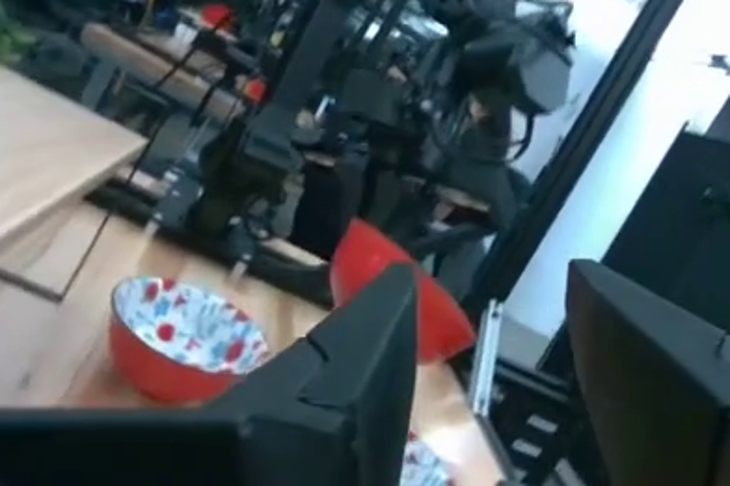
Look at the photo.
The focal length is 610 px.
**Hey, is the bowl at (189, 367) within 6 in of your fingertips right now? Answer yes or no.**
no

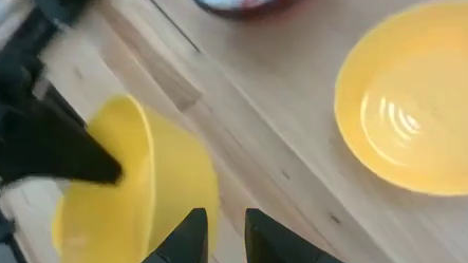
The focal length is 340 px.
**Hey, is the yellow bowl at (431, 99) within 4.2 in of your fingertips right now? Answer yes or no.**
no

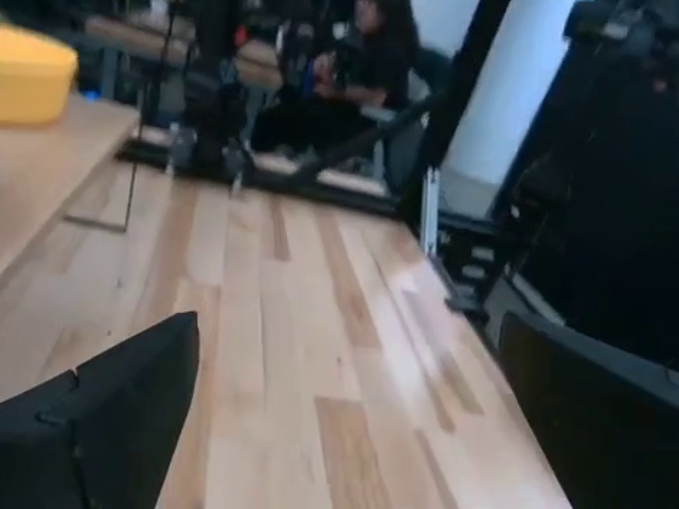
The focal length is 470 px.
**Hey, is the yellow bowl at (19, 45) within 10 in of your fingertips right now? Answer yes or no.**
no

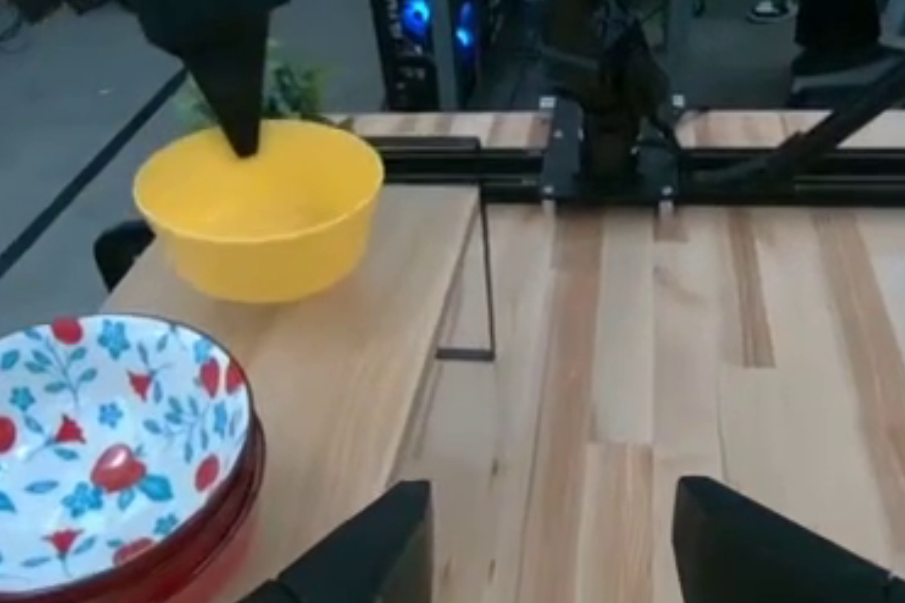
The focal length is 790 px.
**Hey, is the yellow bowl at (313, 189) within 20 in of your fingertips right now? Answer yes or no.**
yes

